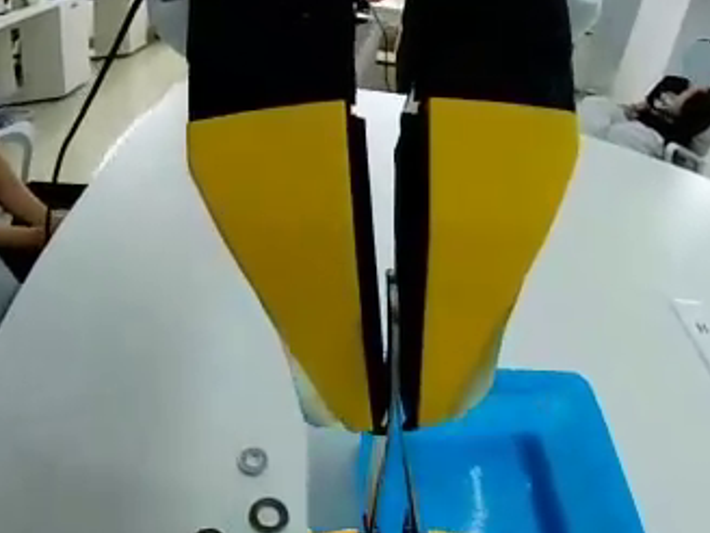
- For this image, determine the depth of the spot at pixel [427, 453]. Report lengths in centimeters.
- approx. 22.4 cm
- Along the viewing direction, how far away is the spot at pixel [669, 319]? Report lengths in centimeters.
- approx. 35.1 cm
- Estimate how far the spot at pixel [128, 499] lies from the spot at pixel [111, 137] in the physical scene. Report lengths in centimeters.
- approx. 240.2 cm
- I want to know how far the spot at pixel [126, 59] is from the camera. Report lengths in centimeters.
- approx. 336.4 cm
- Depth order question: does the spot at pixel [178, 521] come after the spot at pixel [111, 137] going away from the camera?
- nope
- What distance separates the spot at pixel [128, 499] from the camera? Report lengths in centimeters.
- approx. 18.4 cm
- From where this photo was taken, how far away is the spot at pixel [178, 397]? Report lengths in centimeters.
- approx. 23.5 cm
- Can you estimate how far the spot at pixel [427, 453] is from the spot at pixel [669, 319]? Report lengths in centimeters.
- approx. 28.9 cm
